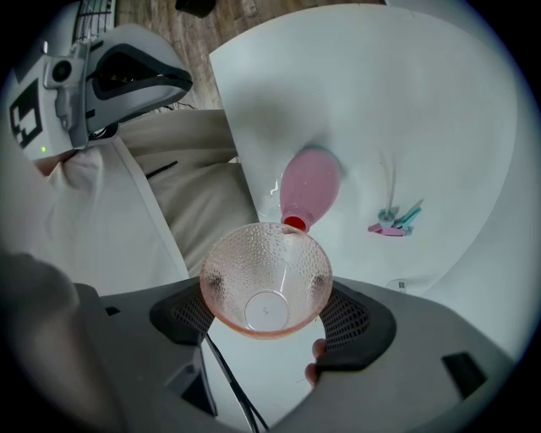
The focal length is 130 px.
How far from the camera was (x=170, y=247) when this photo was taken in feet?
0.547

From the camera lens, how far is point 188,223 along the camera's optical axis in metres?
0.223

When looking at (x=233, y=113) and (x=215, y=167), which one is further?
(x=215, y=167)

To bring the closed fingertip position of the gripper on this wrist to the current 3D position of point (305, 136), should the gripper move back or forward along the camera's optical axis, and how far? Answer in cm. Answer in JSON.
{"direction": "forward", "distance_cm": 7.8}

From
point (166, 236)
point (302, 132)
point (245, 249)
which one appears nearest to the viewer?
point (245, 249)

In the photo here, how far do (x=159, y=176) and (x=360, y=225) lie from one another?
399mm

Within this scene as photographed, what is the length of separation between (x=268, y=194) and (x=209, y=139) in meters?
0.208

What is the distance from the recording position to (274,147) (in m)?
0.217

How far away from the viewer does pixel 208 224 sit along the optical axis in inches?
10.20

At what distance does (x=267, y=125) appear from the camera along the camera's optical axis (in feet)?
0.645

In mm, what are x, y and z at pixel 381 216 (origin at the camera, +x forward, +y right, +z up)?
(194, 212, -1)

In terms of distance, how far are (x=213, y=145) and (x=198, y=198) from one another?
15.6 centimetres

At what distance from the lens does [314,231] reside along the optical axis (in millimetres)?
296

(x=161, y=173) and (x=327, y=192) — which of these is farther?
(x=161, y=173)

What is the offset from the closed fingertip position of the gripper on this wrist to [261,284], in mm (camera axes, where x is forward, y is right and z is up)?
(-7, 1, -5)

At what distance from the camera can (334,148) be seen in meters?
0.177

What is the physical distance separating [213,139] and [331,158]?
0.290 m

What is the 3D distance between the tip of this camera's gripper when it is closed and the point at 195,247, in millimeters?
190

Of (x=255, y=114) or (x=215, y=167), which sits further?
(x=215, y=167)

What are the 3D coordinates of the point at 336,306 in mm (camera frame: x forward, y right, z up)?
(59, 39, -52)

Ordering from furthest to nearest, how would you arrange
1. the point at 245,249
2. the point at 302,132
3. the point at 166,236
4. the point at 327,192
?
the point at 302,132 → the point at 166,236 → the point at 327,192 → the point at 245,249

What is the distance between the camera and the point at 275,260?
0.097 meters

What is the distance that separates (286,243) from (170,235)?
0.178m

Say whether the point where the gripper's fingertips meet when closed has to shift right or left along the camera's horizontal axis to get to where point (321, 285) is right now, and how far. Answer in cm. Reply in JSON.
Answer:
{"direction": "right", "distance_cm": 3.9}

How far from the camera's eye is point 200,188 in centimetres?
25.2

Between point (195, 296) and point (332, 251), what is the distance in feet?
1.084

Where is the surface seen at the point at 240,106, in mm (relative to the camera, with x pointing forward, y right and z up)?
(190, -51, 198)
